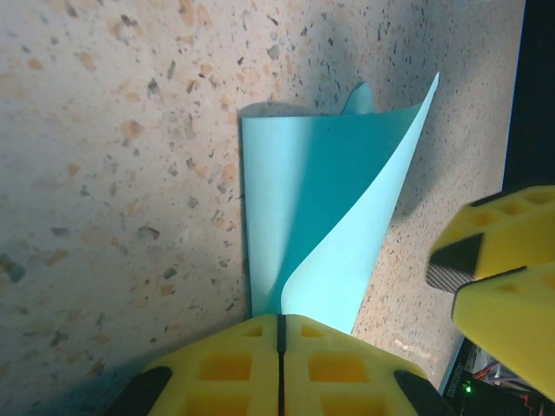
What vertical correction in the tool frame aligns the tool tip with the paper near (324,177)? No need to be exact. Spell it out.
Answer:
Four centimetres up
gripper pushed 6 centimetres where it points... still short of the paper?
Answer:
No
Compared with the jaws, is the paper on the left or the right?
Answer:
Right
